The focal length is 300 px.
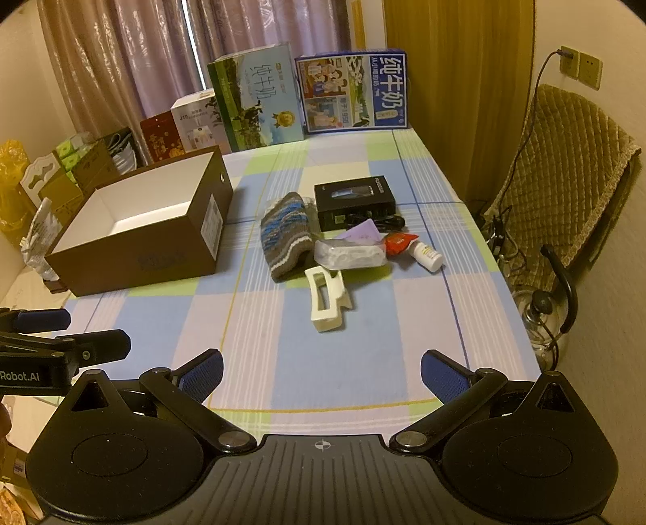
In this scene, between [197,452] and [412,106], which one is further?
[412,106]

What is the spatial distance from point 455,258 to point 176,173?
55.5 cm

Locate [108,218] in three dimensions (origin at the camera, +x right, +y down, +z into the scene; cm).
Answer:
(-51.8, -14.8, 59.1)

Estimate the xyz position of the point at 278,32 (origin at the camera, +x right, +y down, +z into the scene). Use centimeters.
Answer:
(-21.5, -123.2, 112.1)

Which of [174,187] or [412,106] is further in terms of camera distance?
[412,106]

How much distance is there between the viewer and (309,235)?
0.41 metres

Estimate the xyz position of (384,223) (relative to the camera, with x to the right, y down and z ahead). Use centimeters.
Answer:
(9.8, -8.7, 45.8)

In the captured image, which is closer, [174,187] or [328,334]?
[328,334]

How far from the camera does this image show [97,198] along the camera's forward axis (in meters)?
0.55

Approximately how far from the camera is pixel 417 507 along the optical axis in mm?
38

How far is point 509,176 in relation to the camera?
0.84 meters

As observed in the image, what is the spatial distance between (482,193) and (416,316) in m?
0.89

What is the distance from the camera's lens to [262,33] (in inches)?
44.42

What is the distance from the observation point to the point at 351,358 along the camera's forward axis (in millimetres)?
333

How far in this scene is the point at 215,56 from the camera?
1.19 meters

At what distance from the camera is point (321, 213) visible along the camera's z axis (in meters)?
0.46

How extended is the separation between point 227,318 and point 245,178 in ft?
1.26

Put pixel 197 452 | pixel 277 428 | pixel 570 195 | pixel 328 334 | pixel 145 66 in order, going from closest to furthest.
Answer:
pixel 197 452 < pixel 277 428 < pixel 328 334 < pixel 570 195 < pixel 145 66

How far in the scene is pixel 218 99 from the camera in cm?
63.2

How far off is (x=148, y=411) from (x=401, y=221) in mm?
437

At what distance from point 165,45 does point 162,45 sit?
2.3cm

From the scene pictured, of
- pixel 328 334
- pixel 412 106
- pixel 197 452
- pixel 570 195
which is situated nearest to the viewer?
pixel 197 452

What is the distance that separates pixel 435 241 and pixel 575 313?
0.28 m
